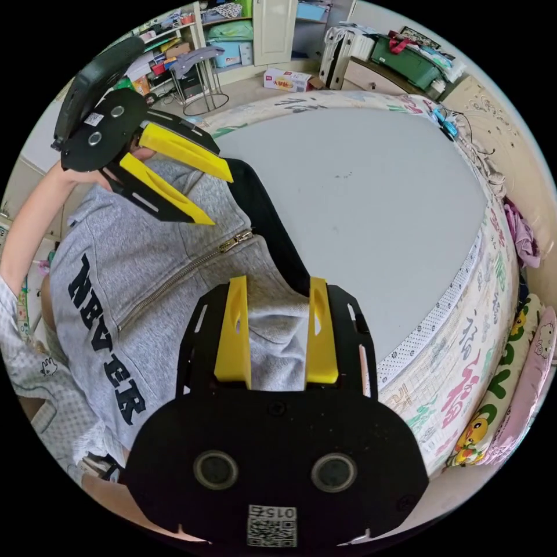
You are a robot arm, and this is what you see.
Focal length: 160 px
Is the distance from the camera to the point at <266, 259> greater than the distance to the point at <362, 232>? Reply YES or NO.
NO.
how far away is the point at <164, 256> from the camera in this shot
(Unit: inches) Digits only.
7.7
camera to the point at <271, 358> distance pls
(Unit: inches) Digits only.
7.3
Is the point at <150, 306> less than 4 inches from the camera? Reply YES or NO.
NO.
